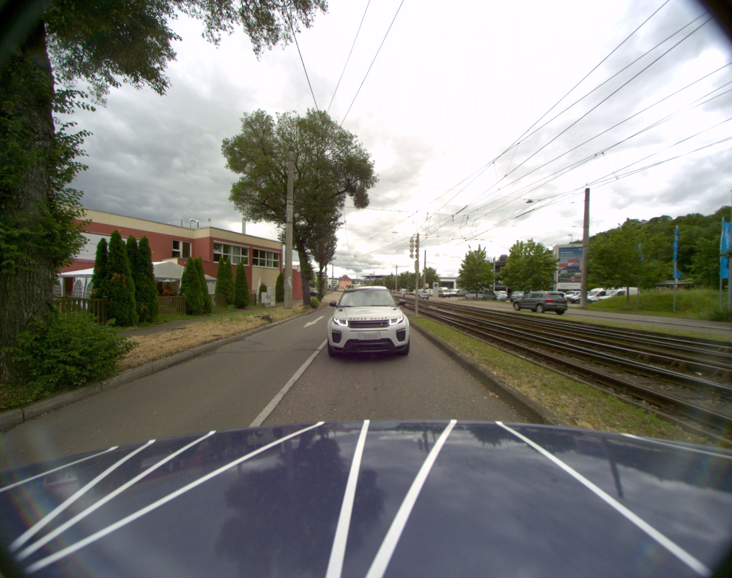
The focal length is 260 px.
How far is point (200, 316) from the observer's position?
13655mm

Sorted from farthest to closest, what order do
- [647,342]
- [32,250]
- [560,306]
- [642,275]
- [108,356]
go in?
[642,275] → [560,306] → [647,342] → [108,356] → [32,250]

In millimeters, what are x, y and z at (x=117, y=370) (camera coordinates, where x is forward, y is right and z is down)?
(4606, -4477, 1408)

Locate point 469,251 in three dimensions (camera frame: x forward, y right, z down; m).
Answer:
(45.82, 18.21, -7.25)

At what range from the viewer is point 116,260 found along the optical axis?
9254 millimetres

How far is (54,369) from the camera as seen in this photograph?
3.62 meters

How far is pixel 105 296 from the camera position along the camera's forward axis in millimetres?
9043

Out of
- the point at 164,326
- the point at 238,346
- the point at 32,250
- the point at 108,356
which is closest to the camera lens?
the point at 32,250

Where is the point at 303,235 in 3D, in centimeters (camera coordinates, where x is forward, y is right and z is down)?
(1985, -491, -433)

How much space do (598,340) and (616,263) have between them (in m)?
18.4

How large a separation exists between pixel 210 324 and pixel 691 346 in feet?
54.2

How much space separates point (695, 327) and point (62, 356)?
80.6 ft

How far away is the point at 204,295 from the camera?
14.2m

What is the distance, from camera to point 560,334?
9550 mm

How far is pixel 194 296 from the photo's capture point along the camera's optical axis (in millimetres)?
13155

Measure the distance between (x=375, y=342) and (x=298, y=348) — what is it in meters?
3.40

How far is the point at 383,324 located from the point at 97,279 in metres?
10.6

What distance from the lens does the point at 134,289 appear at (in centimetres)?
997

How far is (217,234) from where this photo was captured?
23668mm

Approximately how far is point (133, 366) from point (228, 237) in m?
22.2

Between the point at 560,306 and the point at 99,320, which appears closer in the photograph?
the point at 99,320

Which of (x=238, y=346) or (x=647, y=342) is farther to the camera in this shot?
(x=647, y=342)

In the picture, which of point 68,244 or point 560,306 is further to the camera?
point 560,306
